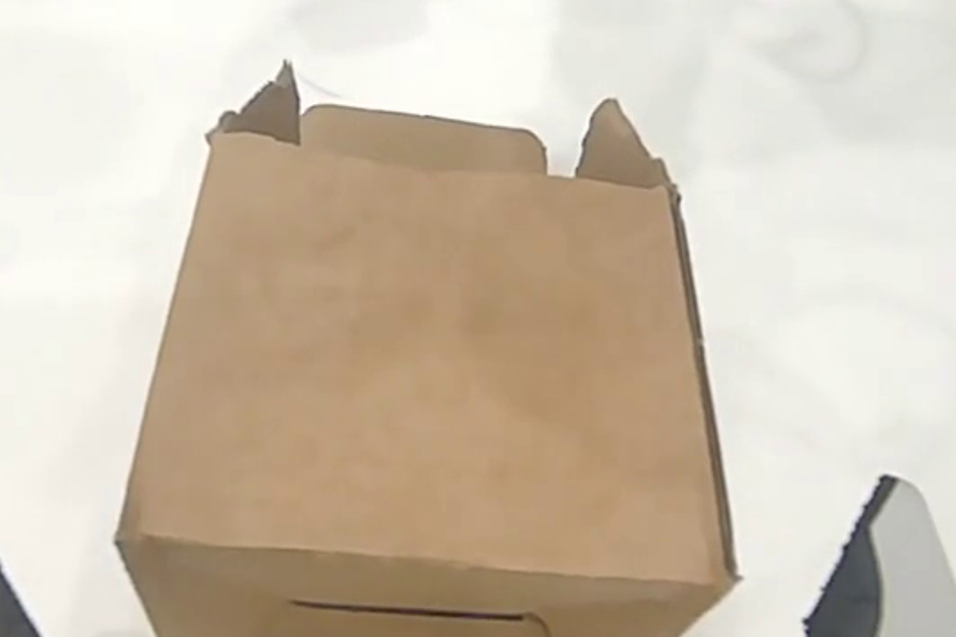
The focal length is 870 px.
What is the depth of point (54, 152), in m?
0.26
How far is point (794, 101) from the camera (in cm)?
31.1
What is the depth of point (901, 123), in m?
0.31
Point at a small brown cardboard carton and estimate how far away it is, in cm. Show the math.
Location: (431, 475)
Opposite edges: (152, 383), (711, 419)
Size in the image = √((711 - 152)² + (419 - 383)²) = 560 px
Actual size ≈ 8.1 cm
Depth = focal length · actual size / size in the image = 870 · 8.1 / 560 = 12.6 cm
